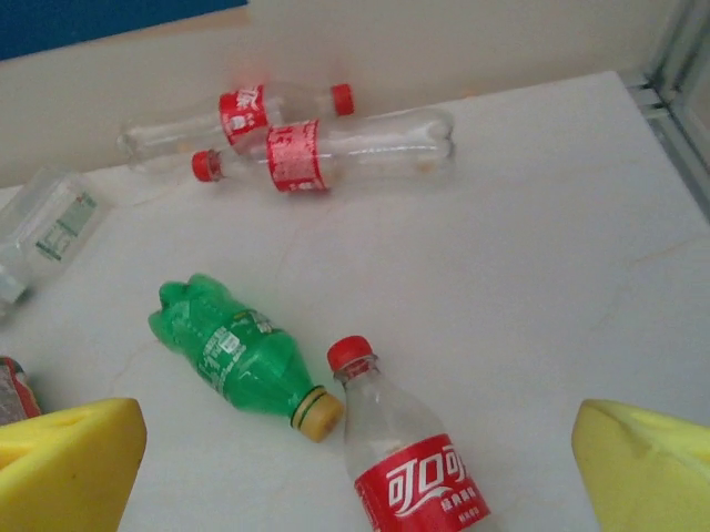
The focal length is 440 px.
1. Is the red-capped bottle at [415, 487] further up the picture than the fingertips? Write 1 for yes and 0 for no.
0
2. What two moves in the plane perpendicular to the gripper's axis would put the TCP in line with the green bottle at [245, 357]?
0.071 metres to the left, 0.105 metres down
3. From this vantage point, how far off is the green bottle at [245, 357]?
~0.278 metres
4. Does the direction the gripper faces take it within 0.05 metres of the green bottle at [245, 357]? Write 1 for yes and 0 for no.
0
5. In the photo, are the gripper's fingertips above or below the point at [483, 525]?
above
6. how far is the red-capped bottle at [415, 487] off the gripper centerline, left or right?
0.030 metres to the right
